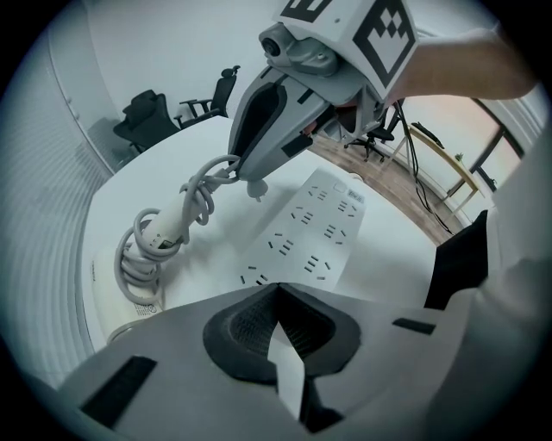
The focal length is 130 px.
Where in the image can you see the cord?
(206, 184)

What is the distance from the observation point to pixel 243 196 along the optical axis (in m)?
0.207

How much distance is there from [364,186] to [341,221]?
0.495 ft

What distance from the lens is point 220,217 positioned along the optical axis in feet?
0.608

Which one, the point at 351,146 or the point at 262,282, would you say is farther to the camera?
the point at 351,146

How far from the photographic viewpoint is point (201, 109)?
4.656ft

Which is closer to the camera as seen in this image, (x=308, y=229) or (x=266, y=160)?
(x=266, y=160)

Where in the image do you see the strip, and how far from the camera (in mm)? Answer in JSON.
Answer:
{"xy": [314, 232], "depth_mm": 133}

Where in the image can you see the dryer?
(129, 288)

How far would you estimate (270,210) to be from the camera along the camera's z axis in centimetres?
19.5

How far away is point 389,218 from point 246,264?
252 mm

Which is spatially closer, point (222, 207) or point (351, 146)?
point (222, 207)

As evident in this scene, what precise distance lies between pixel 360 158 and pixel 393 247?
6.623 ft

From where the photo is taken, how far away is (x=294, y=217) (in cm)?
14.2

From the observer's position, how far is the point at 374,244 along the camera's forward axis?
16.7 cm

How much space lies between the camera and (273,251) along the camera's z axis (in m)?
0.122

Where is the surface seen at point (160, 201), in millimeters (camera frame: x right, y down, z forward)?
(-217, -34, 199)

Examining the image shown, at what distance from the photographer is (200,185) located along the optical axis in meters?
0.114

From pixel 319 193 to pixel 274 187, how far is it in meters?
0.087

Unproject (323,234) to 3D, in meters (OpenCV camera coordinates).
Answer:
(0.050, 0.016, 0.132)
